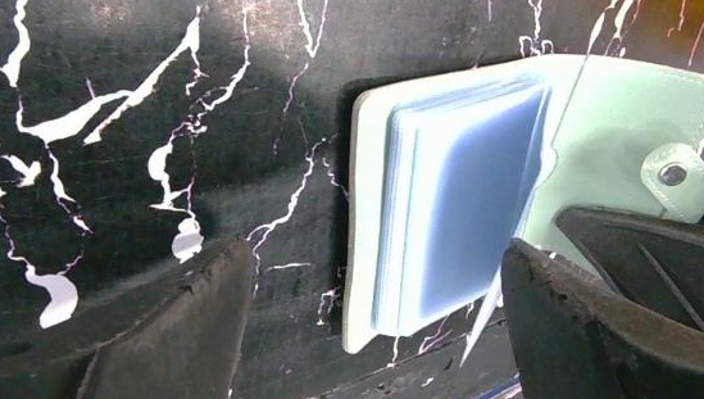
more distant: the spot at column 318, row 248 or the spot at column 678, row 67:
the spot at column 678, row 67
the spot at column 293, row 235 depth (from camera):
0.176 meters
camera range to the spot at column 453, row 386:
0.304 meters
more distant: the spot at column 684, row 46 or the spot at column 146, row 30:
the spot at column 684, row 46
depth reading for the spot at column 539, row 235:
0.253 meters
